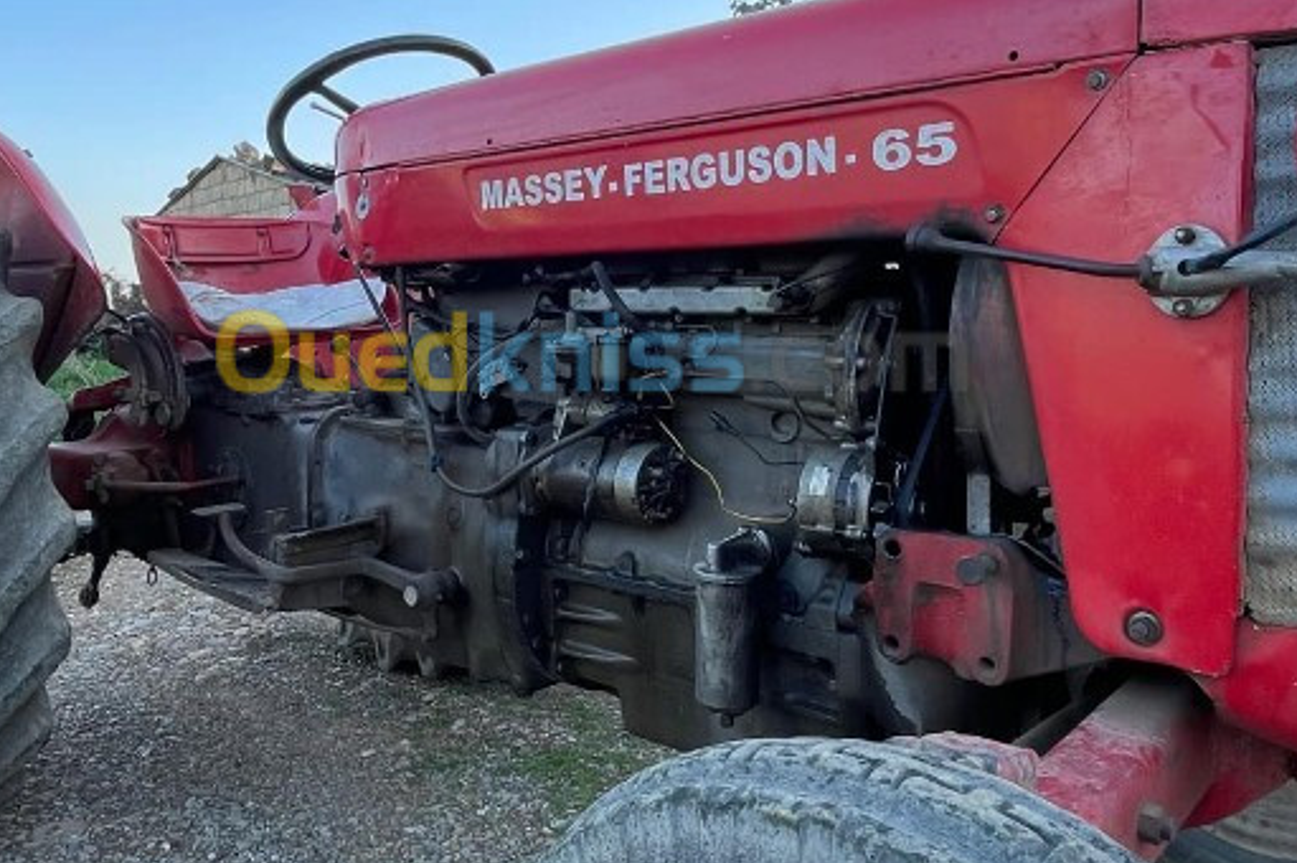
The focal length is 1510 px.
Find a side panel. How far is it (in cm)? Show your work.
Pixel: (734, 176)
Edges: (346, 224), (1097, 105)
Size in the image = √((1097 − 346)² + (224 − 105)²) = 760 px
Actual size ≈ 92.0 cm
Distance from the camera = focal length × actual size / size in the image = 1510 × 92.0 / 760 = 182.8 cm
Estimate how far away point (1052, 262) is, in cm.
152.9
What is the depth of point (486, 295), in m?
2.380
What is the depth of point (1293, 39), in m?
1.414
